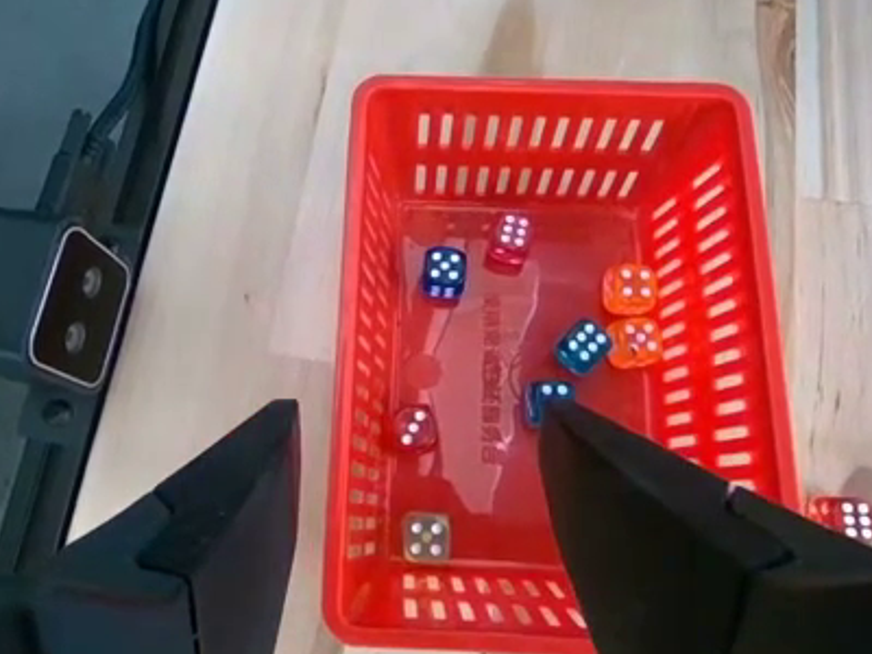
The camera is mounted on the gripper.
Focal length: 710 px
Pushing the dice @ column 583, row 345 away from the red die @ column 844, row 513: left or right, camera view? Format: JSON Answer: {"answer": "left"}
If this photo were flipped upside down, would the dice @ column 583, row 345 appear above the red die @ column 844, row 513? Format: JSON Answer: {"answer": "no"}
If the dice @ column 583, row 345 is pushed straight away from the red die @ column 844, row 513, which way does the dice @ column 583, row 345 slide in the image, right or left? Format: JSON Answer: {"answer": "left"}
Suppose the image is a map with north at the top. Is the dice @ column 583, row 345 north of the red die @ column 844, row 513? Format: JSON Answer: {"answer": "yes"}
